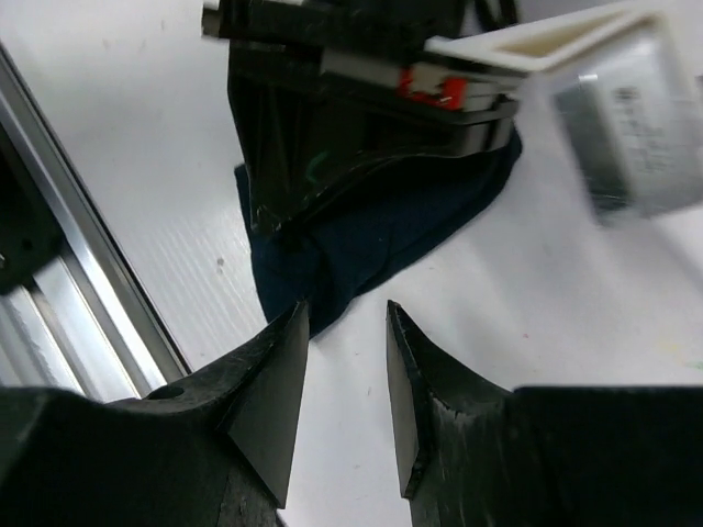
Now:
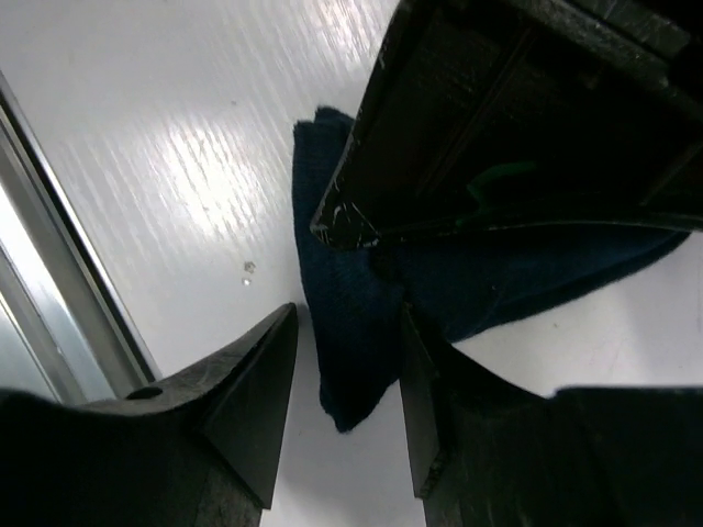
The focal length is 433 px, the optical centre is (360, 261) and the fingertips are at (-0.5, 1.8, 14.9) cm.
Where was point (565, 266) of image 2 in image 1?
[425, 212]
